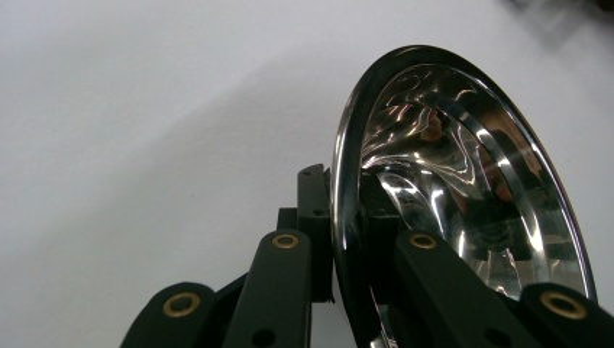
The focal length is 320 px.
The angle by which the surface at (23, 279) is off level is 0 deg.
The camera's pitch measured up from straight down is 23 deg.
